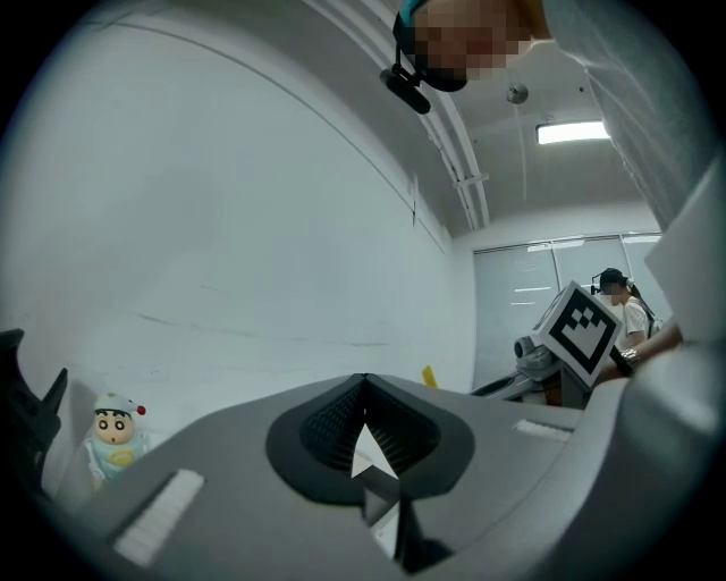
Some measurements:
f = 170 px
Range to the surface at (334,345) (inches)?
The depth is 26.5 in.
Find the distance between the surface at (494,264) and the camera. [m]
Close to 1.960 m.
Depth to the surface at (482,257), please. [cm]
209.3 cm from the camera.
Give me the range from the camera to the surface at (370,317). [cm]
Its depth is about 85.4 cm.
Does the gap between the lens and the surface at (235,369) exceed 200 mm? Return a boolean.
true
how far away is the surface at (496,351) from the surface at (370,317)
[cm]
185.8 cm
